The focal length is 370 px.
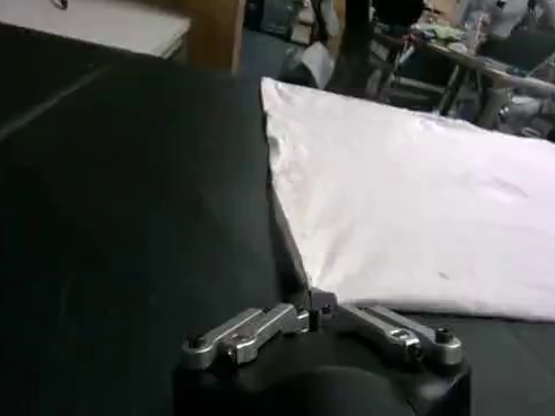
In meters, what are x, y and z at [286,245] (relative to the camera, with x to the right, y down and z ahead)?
(0.007, 0.028, 0.277)

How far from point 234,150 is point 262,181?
0.062 metres

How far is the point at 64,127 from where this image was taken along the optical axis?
35.4cm

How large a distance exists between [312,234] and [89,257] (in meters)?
0.152

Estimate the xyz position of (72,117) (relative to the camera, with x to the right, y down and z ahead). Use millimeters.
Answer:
(-201, -90, 374)

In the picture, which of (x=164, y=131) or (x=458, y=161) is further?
(x=458, y=161)

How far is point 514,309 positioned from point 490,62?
6.305ft

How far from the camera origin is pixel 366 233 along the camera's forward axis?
0.305 m

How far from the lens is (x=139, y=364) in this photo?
0.592ft

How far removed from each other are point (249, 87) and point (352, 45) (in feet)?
4.149

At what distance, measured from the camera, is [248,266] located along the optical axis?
250mm

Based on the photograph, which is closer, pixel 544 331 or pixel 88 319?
pixel 88 319

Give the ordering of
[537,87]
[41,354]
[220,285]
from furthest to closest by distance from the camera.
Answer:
[537,87] → [220,285] → [41,354]

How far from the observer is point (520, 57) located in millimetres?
1820

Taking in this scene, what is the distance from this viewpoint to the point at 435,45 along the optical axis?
2021 millimetres

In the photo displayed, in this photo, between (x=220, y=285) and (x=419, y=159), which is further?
(x=419, y=159)

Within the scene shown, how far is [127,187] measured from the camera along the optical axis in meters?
0.296

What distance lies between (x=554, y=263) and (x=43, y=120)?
483 millimetres

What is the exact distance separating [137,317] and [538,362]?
245 millimetres

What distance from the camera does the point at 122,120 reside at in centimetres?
39.0

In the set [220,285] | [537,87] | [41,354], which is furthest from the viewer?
[537,87]

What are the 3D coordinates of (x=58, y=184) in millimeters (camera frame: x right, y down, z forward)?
(-162, -17, 281)

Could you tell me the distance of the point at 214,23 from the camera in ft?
3.481
